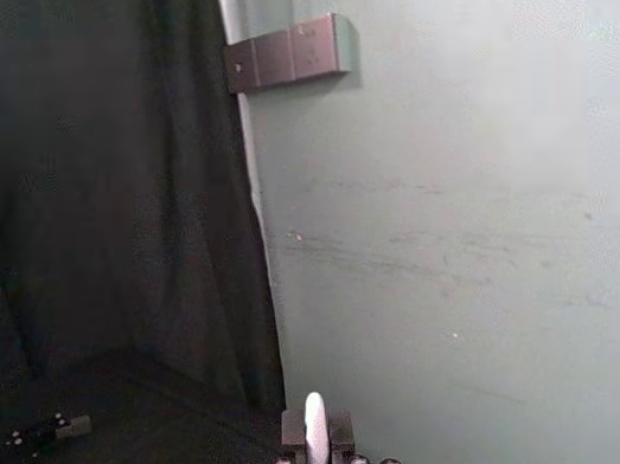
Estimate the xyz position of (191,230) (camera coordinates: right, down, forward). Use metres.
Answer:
(-0.246, -0.004, 0.957)

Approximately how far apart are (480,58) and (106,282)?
75.8cm

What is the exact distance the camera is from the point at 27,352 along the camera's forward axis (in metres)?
0.822

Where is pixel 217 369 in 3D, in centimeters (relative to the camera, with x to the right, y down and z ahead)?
(-20.8, 31.1, 102.9)

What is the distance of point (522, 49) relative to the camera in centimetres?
62.2

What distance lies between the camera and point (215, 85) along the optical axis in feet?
2.994

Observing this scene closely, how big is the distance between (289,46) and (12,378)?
30.39 inches

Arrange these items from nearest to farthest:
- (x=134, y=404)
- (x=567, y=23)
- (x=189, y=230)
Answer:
(x=567, y=23)
(x=134, y=404)
(x=189, y=230)

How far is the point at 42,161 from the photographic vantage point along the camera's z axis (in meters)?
0.793

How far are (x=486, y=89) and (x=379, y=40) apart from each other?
0.186 meters

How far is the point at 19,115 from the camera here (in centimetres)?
75.9

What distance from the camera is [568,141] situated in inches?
24.18

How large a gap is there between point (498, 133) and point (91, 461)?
27.99 inches

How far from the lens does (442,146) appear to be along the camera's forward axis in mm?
717

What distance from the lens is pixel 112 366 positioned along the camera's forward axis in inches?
33.50

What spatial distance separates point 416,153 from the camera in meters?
0.747

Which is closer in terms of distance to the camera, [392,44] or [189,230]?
[392,44]

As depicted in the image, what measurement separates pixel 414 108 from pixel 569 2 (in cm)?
22.8

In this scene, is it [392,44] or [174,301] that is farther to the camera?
[174,301]

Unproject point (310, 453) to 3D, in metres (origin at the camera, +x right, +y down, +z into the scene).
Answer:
(0.000, 0.070, 0.144)

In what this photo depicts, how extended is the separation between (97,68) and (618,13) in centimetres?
77.5

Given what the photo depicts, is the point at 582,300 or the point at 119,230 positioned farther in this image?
the point at 119,230

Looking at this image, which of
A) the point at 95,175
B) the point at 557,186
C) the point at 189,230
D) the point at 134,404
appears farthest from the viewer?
the point at 189,230
